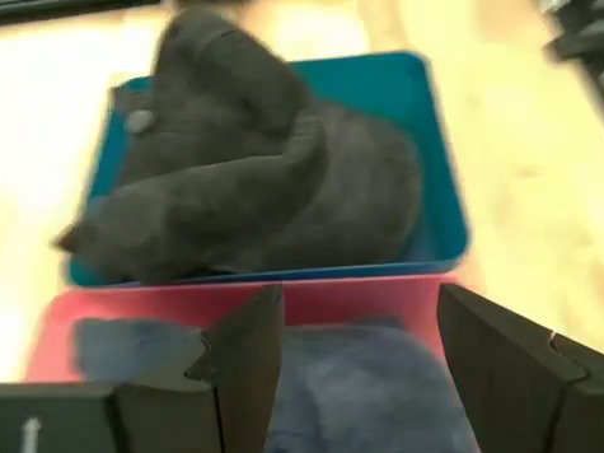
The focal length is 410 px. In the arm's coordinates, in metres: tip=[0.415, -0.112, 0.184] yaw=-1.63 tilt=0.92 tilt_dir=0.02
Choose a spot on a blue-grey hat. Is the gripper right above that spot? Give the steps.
Blue-grey hat: pixel (349, 387)
Going straight down, the gripper lands at: (370, 398)
Error right in the picture: about -0.011 m
Error up in the picture: about 0.005 m
Picture right, in the arm's axes = (cos(yaw), sin(yaw)) = (cos(-1.63), sin(-1.63)) = (-0.059, -0.998)
Picture up, in the arm's axes = (-sin(yaw), cos(yaw)) = (0.998, -0.059)
Move = error right * picture right + error up * picture up = -0.011 * (-0.059, -0.998) + 0.005 * (0.998, -0.059) = (0.006, 0.011) m
New position = tip + move = (0.415, -0.112) + (0.006, 0.011) = (0.421, -0.101) m
Distance to move = sqrt(0.006^2 + 0.011^2) = 0.013 m
Lined up (within 0.02 m)? 0.013 < 0.02, so yes
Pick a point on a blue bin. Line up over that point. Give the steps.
Blue bin: pixel (444, 180)
Going straight down, the gripper lands at: (370, 398)
Error right in the picture: about 0.059 m
Error up in the picture: about 0.141 m
Picture right, in the arm's axes = (cos(yaw), sin(yaw)) = (cos(-1.63), sin(-1.63)) = (-0.059, -0.998)
Picture up, in the arm's axes = (-sin(yaw), cos(yaw)) = (0.998, -0.059)
Move = error right * picture right + error up * picture up = 0.059 * (-0.059, -0.998) + 0.141 * (0.998, -0.059) = (0.137, -0.067) m
New position = tip + move = (0.415, -0.112) + (0.137, -0.067) = (0.552, -0.179) m
Distance to move = sqrt(0.137^2 + (-0.067)^2) = 0.153 m
Lined up to begin with (within 0.02 m)? 0.153 >= 0.02, so no
